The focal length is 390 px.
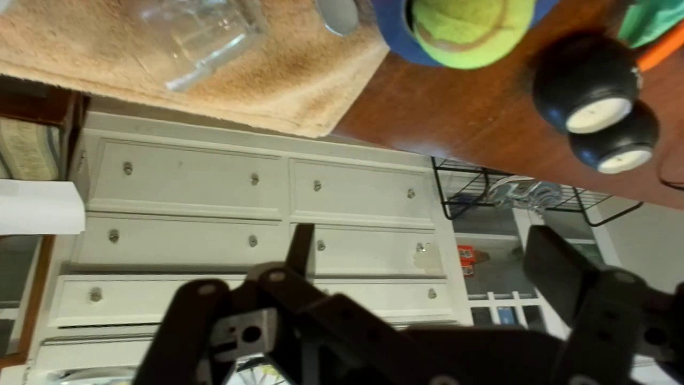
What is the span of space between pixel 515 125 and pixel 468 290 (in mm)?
1399

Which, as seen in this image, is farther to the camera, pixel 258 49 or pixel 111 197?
pixel 111 197

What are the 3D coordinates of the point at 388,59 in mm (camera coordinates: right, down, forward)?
(32, -98, 285)

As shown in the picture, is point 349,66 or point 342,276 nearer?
point 349,66

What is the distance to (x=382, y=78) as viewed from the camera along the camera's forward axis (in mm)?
302

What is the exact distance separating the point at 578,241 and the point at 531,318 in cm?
58.3

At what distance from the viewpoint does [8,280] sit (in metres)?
1.154

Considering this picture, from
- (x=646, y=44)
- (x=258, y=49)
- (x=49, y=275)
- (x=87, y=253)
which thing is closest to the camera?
(x=258, y=49)

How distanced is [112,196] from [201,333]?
4.633ft

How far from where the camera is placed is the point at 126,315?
3.738 feet

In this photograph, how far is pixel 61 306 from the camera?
1093 millimetres

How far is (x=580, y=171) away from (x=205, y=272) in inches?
44.76

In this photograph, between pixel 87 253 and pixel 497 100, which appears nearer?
pixel 497 100

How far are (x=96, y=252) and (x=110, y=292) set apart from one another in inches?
5.71

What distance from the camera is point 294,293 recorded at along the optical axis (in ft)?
0.345

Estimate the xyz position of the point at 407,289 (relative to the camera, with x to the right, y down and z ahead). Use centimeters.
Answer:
(24.1, 36.9, 151.0)

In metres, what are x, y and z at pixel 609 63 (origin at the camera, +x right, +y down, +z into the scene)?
(0.172, -0.085, 0.256)

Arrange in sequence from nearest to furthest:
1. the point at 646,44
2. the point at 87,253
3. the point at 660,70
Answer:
the point at 646,44 → the point at 660,70 → the point at 87,253

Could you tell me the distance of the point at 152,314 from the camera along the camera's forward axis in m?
1.163

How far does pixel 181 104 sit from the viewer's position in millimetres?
293

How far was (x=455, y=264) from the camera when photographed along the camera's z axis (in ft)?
5.410

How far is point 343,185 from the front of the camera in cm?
162.8

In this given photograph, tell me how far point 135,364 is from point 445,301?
3.542 feet
